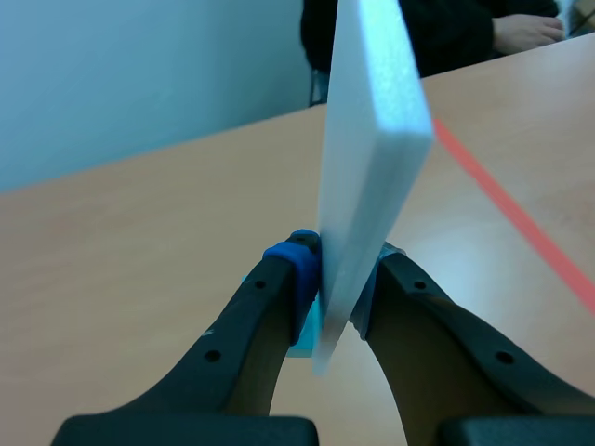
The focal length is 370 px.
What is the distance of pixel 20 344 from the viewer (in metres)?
0.34

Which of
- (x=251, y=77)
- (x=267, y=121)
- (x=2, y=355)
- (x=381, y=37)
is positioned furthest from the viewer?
(x=251, y=77)

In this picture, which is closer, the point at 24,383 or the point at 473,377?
the point at 473,377

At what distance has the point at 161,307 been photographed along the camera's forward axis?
1.116 feet

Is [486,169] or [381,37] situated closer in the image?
[381,37]

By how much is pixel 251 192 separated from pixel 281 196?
36 mm

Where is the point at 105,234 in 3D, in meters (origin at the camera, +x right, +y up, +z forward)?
(-0.218, -0.005, 0.405)

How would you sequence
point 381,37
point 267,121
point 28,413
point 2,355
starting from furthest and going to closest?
point 267,121, point 2,355, point 28,413, point 381,37

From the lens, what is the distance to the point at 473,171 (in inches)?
15.19

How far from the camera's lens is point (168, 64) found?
0.71 metres

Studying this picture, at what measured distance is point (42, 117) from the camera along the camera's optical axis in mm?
625

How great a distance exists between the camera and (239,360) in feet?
0.23

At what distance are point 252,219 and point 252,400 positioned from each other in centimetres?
31.7

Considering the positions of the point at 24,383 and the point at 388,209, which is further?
the point at 24,383

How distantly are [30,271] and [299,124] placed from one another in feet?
1.15

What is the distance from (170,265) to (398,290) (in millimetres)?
314

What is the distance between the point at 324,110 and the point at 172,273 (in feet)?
0.93

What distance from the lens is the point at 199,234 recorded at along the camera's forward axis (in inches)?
15.15

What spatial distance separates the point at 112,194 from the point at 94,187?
3.3 cm

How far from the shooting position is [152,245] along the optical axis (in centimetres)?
38.5

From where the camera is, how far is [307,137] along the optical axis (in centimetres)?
45.3

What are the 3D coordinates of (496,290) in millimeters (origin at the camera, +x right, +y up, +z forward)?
(166, -51, 307)

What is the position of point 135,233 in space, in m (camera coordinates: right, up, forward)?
(-0.181, -0.004, 0.399)
